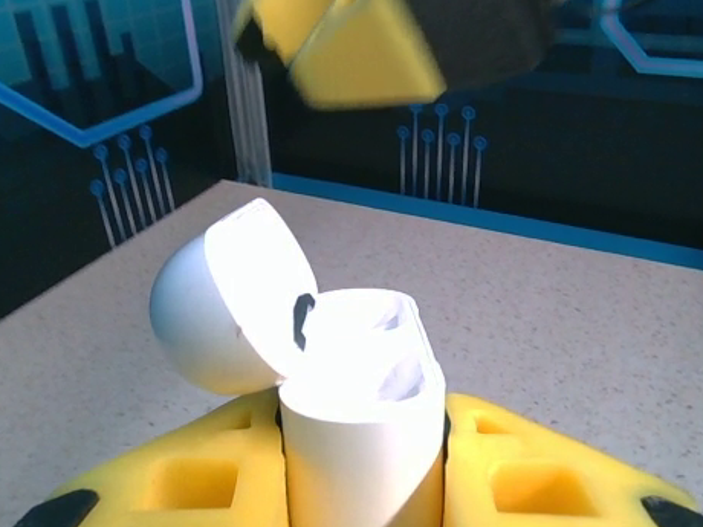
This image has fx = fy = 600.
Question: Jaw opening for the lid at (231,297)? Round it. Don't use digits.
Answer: One inch.

